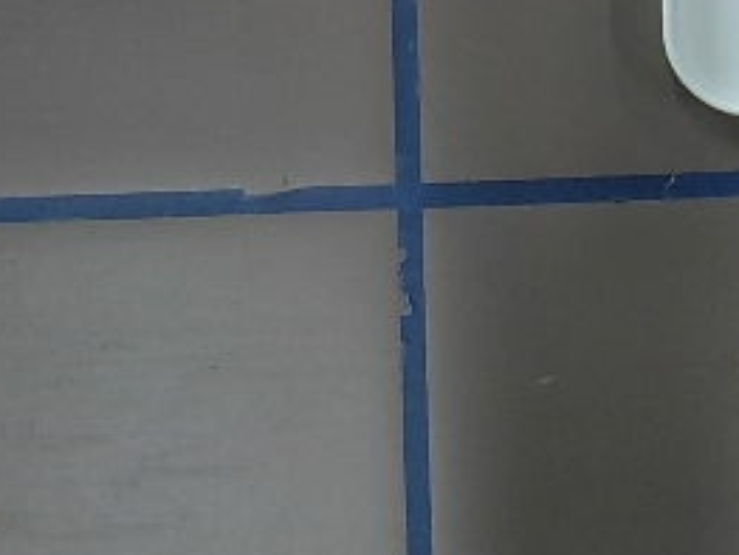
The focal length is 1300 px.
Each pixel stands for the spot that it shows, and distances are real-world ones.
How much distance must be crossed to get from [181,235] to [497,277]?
12.6 cm

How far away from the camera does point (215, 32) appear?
507 millimetres

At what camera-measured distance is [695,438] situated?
1.680 feet

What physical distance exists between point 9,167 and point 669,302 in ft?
0.868

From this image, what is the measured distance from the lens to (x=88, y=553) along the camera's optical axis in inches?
20.80

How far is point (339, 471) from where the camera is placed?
0.521 meters

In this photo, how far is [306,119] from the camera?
509 mm

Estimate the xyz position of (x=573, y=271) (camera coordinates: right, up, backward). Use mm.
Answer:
(80, 2, -509)

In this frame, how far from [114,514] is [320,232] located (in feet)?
0.462

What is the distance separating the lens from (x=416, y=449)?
20.43 inches

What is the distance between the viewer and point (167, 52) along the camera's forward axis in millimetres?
509

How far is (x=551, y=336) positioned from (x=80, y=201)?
0.193 meters

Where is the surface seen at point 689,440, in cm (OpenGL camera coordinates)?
(12.6, -6.4, -51.2)

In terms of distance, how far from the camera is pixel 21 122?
0.514 metres

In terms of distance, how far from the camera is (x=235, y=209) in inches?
20.21

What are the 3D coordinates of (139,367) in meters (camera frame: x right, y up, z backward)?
(-0.091, -0.036, -0.521)

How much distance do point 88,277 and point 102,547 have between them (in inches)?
4.31

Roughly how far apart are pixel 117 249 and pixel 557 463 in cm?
19.4
